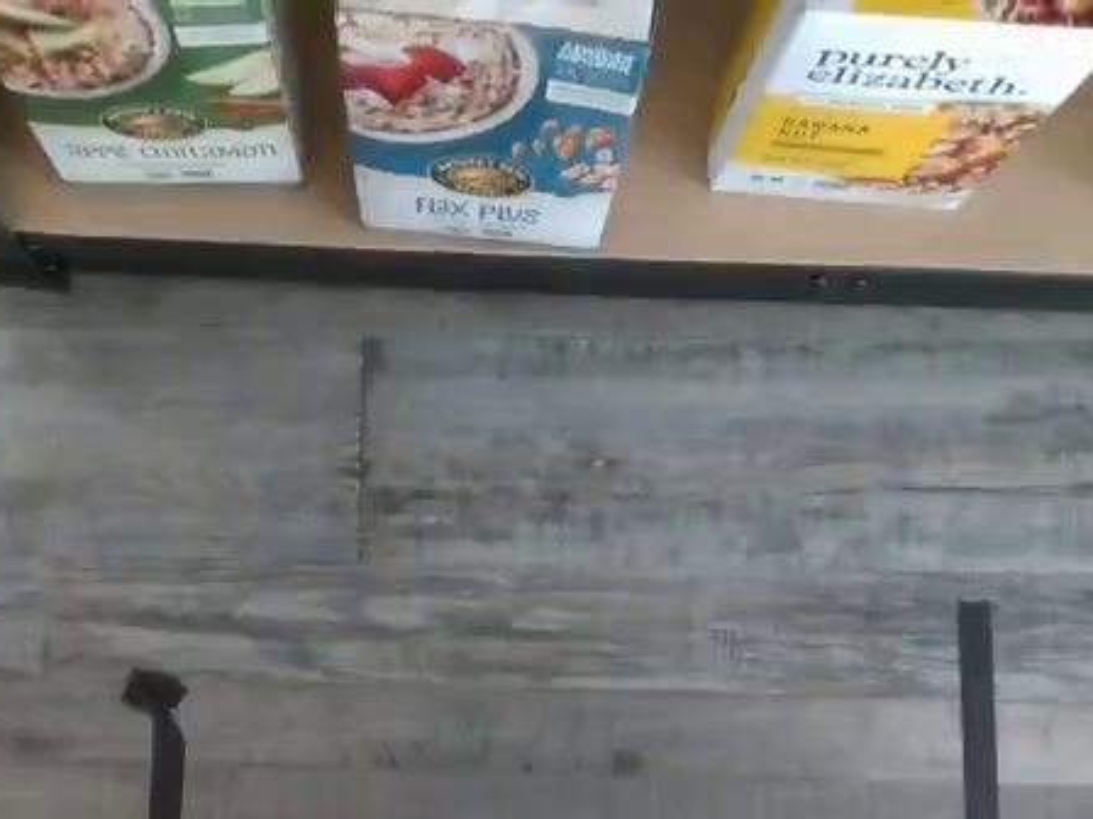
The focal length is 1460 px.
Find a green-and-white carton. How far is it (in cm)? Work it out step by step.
Location: (145, 91)
Endpoints: (13, 91), (291, 91)
Size in the image = 291 - 13 = 278 px
Real size ~ 12.4 cm
Depth = focal length * real size / size in the image = 1460 * 12.4 / 278 = 65.1 cm
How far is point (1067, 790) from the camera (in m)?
0.828
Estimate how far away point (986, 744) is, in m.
0.829
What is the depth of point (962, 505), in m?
0.839
